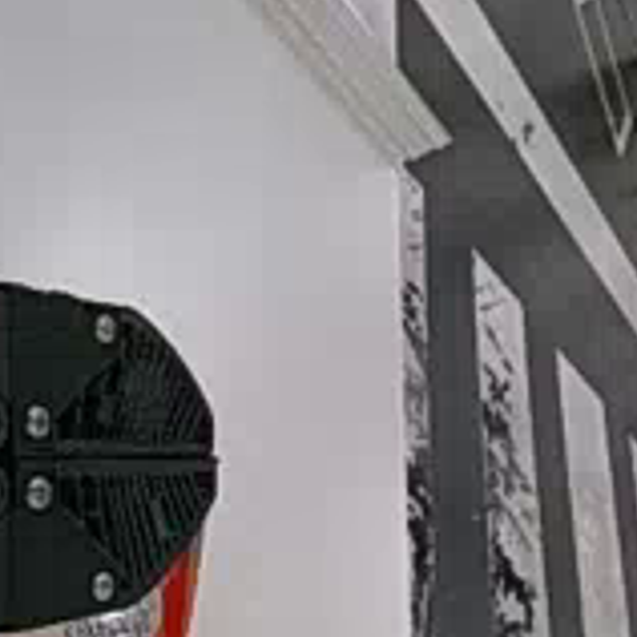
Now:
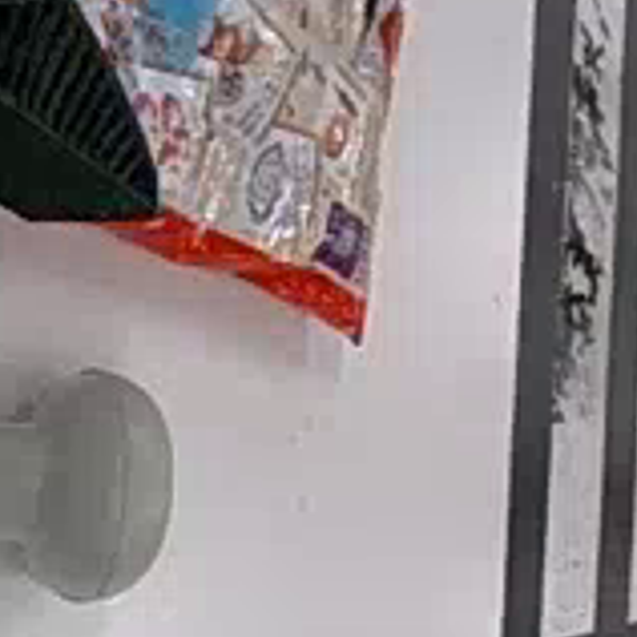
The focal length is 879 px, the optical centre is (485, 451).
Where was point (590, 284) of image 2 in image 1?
[524, 609]
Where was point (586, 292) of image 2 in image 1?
[521, 619]
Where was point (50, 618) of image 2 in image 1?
out of view
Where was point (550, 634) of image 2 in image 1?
out of view
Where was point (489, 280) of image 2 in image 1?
out of view
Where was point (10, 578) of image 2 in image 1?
out of view
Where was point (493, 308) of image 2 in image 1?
out of view
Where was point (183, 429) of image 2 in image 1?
out of view
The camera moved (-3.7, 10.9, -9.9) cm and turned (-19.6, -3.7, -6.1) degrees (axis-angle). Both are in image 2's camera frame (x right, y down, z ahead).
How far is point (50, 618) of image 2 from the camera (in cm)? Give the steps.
Same point in image 1: out of view, so can't triangulate
Depth by eye ~ 29.5 cm
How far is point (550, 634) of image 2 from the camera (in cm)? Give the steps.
Same point in image 1: out of view, so can't triangulate
Depth by eye ~ 248.3 cm
